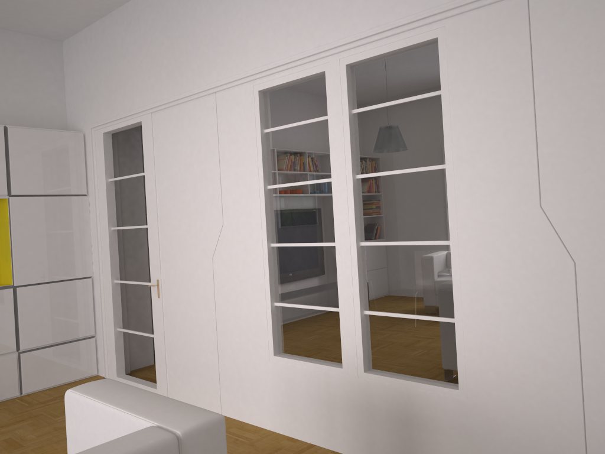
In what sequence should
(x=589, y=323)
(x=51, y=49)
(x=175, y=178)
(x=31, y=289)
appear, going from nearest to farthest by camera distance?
1. (x=589, y=323)
2. (x=175, y=178)
3. (x=31, y=289)
4. (x=51, y=49)

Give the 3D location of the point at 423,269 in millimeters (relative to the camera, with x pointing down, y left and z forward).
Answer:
(293, -665, 2883)

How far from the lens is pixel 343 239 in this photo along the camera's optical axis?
10.5ft

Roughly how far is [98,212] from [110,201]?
0.19 m

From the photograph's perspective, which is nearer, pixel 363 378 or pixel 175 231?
pixel 363 378

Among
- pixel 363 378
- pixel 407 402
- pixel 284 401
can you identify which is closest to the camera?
pixel 407 402

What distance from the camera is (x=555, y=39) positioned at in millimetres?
2351

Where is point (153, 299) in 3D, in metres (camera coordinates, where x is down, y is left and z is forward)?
(0.73, 1.31, 4.59)

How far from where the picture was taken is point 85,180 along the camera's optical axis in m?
5.31

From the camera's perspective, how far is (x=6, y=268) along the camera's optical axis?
4.86 metres

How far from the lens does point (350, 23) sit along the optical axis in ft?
10.2

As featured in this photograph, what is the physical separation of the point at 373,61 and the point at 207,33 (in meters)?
1.54

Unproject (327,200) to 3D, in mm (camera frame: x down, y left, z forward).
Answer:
(-101, -159, 3315)

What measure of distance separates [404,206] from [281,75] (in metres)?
1.25

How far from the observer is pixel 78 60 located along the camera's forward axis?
5.37m

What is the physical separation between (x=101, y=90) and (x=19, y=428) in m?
3.04

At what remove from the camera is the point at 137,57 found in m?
4.64

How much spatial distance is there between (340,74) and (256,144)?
83 centimetres

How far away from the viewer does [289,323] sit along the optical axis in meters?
3.58

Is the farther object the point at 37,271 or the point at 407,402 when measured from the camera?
the point at 37,271

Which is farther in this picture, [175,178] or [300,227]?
[175,178]

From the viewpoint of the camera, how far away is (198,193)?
4.13m

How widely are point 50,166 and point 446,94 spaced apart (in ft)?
13.0
